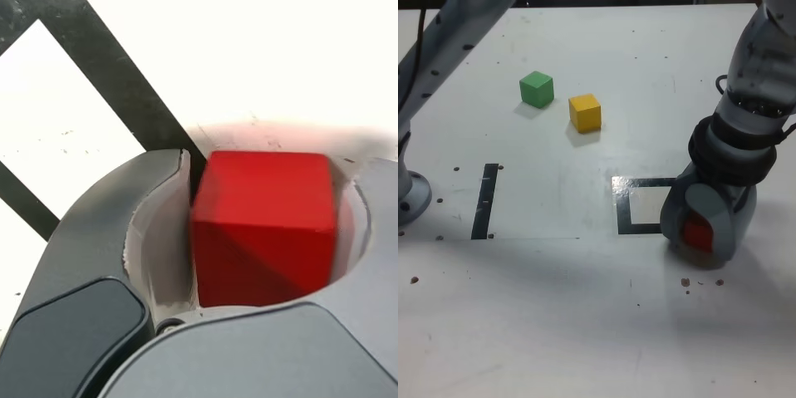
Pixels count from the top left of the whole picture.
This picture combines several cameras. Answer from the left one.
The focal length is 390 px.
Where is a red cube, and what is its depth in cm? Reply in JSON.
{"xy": [263, 226], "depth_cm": 10.4}
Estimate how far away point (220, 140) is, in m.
0.14
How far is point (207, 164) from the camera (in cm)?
13.1
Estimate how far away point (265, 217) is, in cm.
10.6
